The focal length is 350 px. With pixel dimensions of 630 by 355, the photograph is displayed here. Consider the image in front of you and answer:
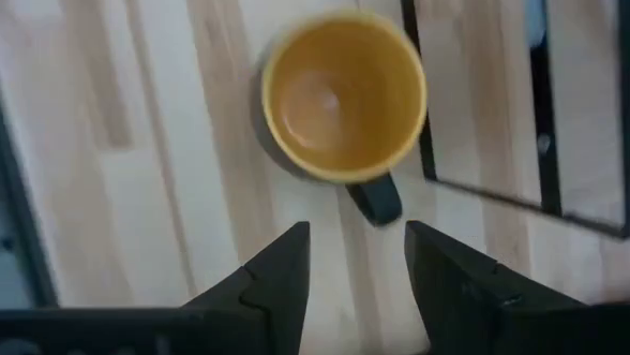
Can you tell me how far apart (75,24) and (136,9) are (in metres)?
0.045

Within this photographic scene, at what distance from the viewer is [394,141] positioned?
198 mm

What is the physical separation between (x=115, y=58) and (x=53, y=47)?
44 mm

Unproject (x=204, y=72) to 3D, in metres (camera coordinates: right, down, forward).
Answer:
(-0.087, -0.082, 0.274)

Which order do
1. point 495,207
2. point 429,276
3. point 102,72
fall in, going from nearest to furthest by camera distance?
point 429,276 < point 102,72 < point 495,207

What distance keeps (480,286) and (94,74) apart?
0.299 m

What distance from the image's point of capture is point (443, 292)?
3.14 inches

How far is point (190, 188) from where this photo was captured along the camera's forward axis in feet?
0.926

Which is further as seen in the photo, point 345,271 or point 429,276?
point 345,271

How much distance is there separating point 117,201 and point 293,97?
6.35 inches

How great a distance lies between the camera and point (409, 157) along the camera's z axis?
0.970 feet

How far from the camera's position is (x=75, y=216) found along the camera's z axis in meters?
0.276

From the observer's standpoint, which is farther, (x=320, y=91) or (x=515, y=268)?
(x=515, y=268)

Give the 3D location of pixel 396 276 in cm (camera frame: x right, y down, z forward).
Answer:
(7.3, 8.7, 30.6)

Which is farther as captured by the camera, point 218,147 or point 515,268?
point 515,268

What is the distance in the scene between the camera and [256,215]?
29.0 cm

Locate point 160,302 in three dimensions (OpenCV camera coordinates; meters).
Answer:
(-0.127, 0.103, 0.290)

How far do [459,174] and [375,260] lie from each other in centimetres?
10.5

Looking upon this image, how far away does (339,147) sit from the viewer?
0.286 metres

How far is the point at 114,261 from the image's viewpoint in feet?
0.927

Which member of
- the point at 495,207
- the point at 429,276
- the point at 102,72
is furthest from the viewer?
the point at 495,207

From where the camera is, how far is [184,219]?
0.933 ft

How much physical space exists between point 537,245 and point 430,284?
11.63 inches
